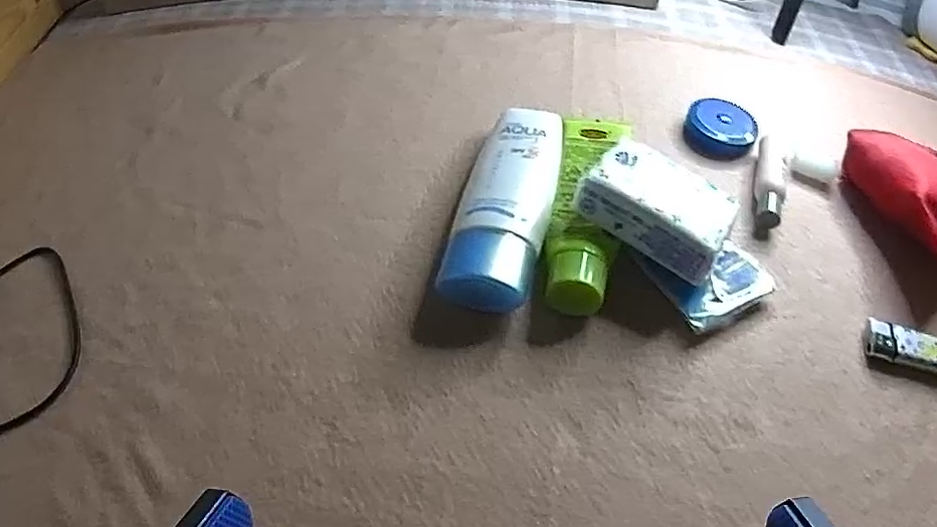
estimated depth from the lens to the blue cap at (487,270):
11 in
